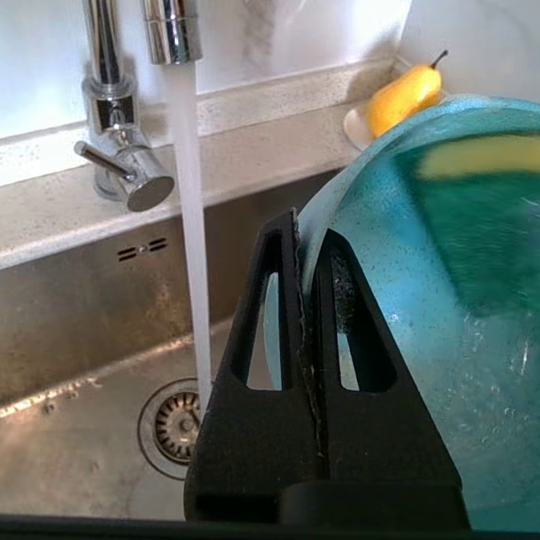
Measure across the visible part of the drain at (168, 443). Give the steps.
Real size ≈ 9.9 cm
Edge pixels: (168, 383), (168, 476)
Size in pixels = 476 − 383 = 93 px
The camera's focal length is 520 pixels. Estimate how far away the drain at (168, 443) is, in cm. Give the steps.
Distance = focal length × real size / size in pixels = 520 × 9.9 / 93 = 55.4 cm
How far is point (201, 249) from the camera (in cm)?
29.4
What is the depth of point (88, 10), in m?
0.380
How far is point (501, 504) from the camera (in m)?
0.143
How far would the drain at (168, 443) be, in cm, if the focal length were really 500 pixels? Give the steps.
Distance = focal length × real size / size in pixels = 500 × 9.9 / 93 = 53.2 cm
